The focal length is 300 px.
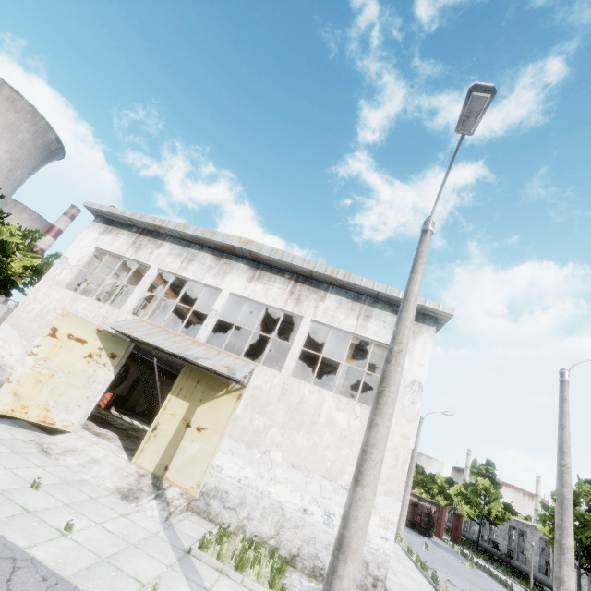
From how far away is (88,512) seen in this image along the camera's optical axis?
7.20 meters

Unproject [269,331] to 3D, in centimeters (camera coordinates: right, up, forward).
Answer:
(-219, -296, 2462)

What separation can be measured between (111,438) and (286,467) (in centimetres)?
833

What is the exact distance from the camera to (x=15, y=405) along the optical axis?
10.3m

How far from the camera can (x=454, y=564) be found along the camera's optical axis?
70.5ft

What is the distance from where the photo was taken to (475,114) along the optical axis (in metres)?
5.75

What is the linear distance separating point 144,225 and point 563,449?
19.9m

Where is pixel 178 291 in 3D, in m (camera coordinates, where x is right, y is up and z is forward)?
(-9.48, 0.34, 23.98)

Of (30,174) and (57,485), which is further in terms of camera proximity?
(30,174)

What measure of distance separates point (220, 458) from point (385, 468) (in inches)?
230

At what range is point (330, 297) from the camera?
43.8 ft

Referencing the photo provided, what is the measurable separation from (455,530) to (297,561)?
117 ft

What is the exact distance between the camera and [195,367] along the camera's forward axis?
1228 centimetres

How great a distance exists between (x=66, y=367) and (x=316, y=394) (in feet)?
31.6

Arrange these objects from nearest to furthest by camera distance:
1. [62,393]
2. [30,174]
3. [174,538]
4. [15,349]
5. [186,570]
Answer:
[186,570]
[174,538]
[62,393]
[15,349]
[30,174]

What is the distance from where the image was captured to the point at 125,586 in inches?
210

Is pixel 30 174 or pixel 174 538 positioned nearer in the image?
pixel 174 538

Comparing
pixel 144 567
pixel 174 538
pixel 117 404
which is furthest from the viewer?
pixel 117 404

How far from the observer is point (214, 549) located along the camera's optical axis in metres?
7.78

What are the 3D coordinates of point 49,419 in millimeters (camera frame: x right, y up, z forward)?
(-9089, -4587, 10914)

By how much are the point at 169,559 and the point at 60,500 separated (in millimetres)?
3084

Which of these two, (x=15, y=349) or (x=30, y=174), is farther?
(x=30, y=174)

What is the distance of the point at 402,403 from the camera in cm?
1110
